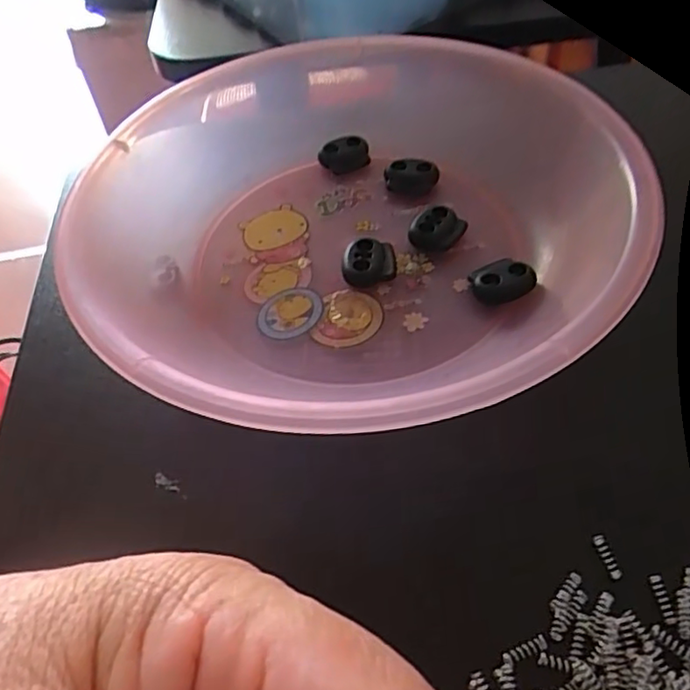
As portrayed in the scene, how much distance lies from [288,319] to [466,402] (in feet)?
0.282

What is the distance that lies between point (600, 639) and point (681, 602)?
0.023 meters

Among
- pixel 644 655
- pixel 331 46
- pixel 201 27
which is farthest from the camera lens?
pixel 201 27

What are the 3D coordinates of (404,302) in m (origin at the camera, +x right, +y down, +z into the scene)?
(0.021, -0.015, 0.220)

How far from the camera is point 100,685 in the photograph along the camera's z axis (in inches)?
3.37

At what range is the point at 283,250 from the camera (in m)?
0.241

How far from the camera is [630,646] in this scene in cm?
14.6

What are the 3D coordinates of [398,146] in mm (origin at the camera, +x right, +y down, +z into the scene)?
(23, -85, 271)

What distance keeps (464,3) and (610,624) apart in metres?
0.331

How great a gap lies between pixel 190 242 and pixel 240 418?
0.384 ft

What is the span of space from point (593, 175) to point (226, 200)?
0.469 feet

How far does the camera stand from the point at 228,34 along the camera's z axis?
39.4 cm

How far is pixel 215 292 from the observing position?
0.763ft

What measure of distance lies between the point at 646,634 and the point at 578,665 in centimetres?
1.8

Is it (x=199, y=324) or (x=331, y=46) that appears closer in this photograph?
(x=199, y=324)

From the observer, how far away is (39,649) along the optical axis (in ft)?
0.287

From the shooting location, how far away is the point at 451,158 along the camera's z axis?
0.264 m

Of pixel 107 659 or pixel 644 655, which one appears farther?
pixel 644 655

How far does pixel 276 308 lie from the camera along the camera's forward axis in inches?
8.76

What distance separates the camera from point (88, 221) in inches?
8.52

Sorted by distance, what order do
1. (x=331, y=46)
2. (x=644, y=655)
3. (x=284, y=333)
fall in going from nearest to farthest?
(x=644, y=655) → (x=284, y=333) → (x=331, y=46)

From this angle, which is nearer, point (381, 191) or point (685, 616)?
point (685, 616)

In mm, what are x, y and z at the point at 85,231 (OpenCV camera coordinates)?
(-88, -38, 214)
